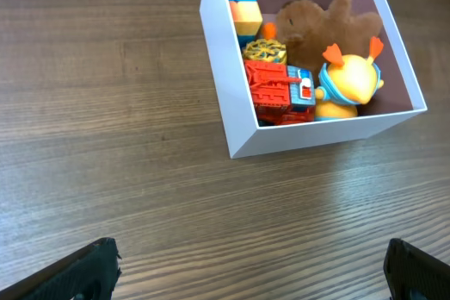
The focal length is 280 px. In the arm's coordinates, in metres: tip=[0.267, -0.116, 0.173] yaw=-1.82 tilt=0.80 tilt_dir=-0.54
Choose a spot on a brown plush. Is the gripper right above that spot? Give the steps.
Brown plush: pixel (312, 28)
Where the gripper would land: (194, 244)
Error right in the image ≈ 0.100 m
Error up in the image ≈ 0.218 m
Image right, in the arm's axes = (cos(yaw), sin(yaw)) = (cos(-1.82), sin(-1.82)) = (-0.247, -0.969)
Image up, in the arm's axes = (-sin(yaw), cos(yaw)) = (0.969, -0.247)
Move = error right · image right + error up · image up = 0.100 · (-0.247, -0.969) + 0.218 · (0.969, -0.247) = (0.187, -0.151) m
New position = tip + move = (0.267, -0.116) + (0.187, -0.151) = (0.454, -0.267) m
Distance to move = √(0.187² + (-0.151)²) = 0.240 m
Lined up (within 0.02 m)? 0.240 ≥ 0.02, so no
